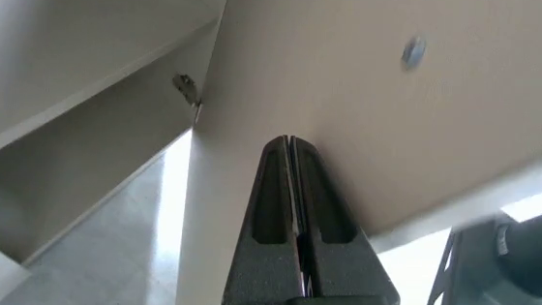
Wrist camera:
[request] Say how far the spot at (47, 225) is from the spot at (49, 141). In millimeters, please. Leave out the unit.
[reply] 149
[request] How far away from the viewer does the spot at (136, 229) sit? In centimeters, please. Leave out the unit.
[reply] 66.0
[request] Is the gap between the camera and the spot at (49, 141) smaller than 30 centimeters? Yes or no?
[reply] no
